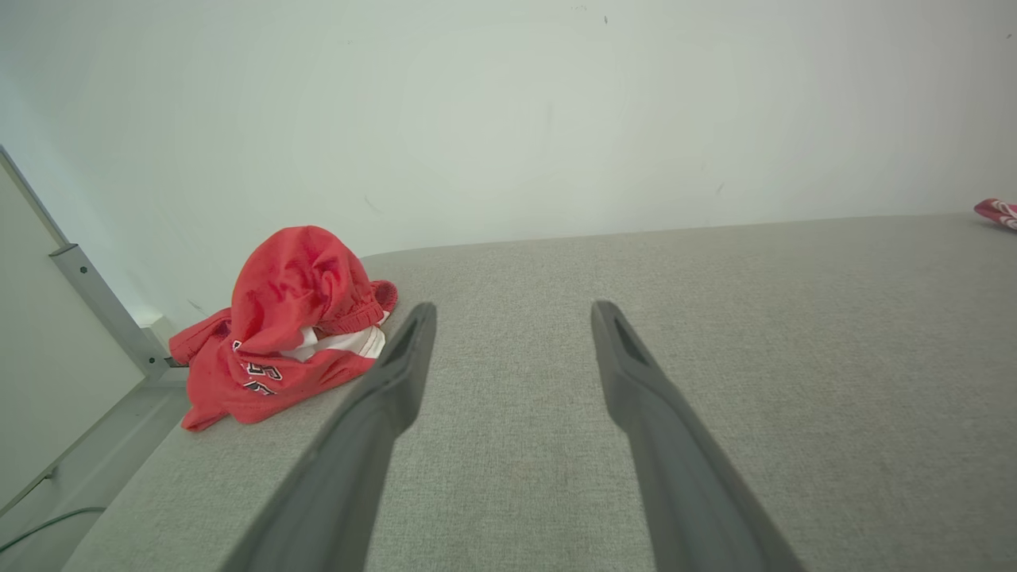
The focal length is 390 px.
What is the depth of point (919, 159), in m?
0.573
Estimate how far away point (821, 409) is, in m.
0.242
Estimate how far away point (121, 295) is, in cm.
83.1
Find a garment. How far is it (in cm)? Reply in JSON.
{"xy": [295, 326], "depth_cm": 27.0}
